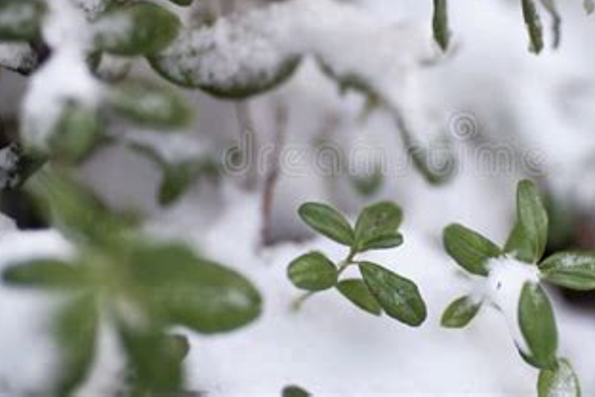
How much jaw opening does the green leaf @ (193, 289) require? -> About 10mm, judging by the image.
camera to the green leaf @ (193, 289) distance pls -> It's 192mm away.
